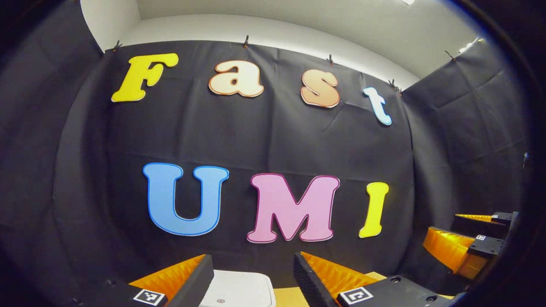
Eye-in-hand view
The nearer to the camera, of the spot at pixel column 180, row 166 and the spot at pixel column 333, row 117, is the spot at pixel column 180, row 166.
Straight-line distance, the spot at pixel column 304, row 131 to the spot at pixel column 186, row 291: seventy-one centimetres.
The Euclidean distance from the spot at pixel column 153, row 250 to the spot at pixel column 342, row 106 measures one hundred eleven centimetres.
